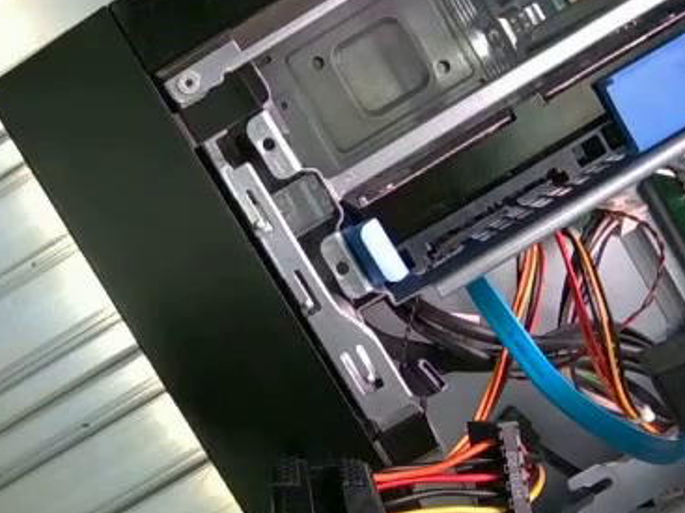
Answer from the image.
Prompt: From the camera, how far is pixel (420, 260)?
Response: 19.3 cm

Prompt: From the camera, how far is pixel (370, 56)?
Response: 33.2 cm

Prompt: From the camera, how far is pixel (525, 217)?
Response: 20.1 cm

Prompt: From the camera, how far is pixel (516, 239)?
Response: 19.9 cm

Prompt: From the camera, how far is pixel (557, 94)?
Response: 19.0 cm

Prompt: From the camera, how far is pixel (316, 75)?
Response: 33.0 cm

